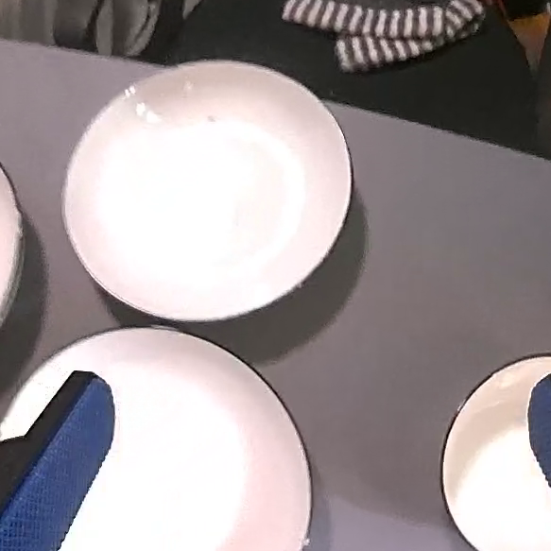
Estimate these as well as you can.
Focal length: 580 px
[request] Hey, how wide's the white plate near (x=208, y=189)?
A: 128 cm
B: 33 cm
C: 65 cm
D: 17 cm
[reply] D
